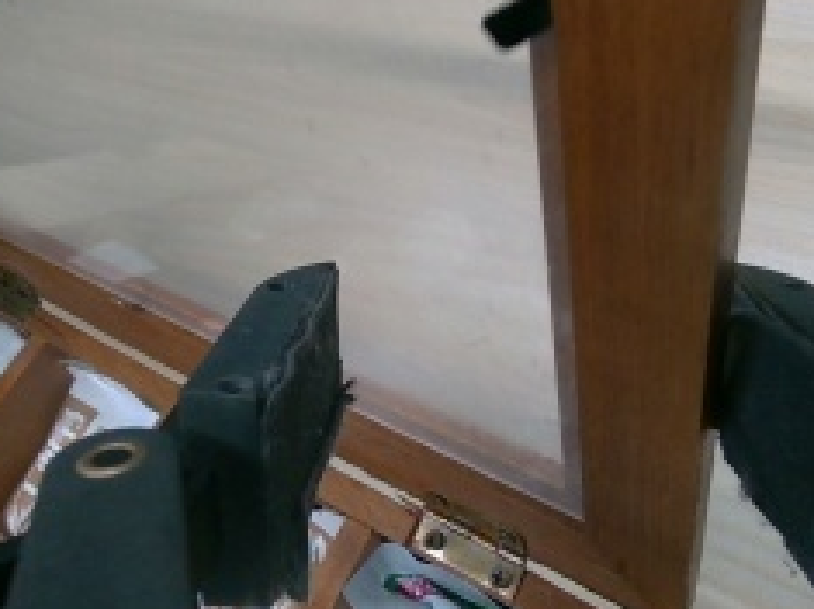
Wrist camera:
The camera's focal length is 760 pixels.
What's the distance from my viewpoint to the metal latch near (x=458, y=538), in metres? Approximately 0.152 metres.
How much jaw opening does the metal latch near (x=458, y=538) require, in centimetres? Approximately 1.1 centimetres.
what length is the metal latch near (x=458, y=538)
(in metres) Approximately 0.023 metres.
